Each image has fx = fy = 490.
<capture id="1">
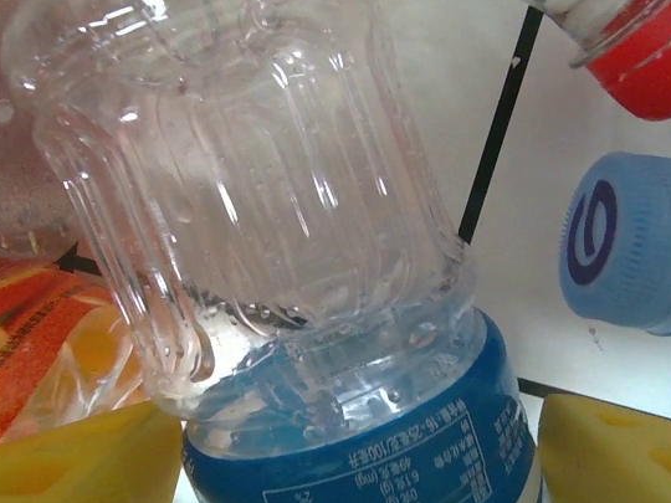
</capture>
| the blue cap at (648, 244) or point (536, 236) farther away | point (536, 236) |
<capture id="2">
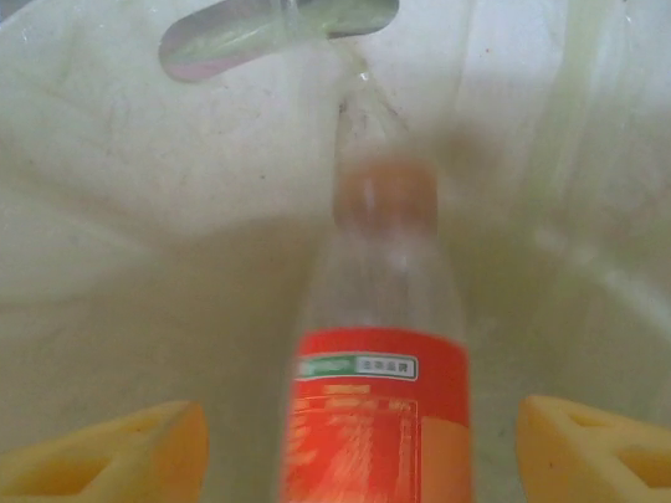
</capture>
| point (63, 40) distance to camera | 0.15 metres |
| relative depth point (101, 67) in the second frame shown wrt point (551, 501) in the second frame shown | 0.08 metres |
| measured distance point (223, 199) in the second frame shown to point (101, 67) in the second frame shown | 0.07 metres |
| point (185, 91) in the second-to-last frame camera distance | 0.12 metres |
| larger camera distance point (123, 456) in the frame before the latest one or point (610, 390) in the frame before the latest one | point (610, 390) in the frame before the latest one |
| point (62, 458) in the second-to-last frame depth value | 0.07 metres |
